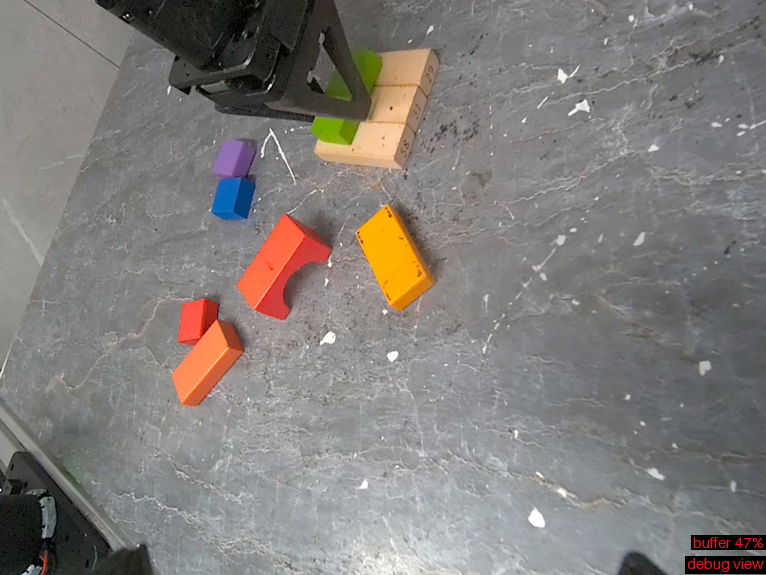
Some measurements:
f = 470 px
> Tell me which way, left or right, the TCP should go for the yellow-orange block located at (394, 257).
right
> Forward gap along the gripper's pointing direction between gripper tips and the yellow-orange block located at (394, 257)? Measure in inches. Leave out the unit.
8.1
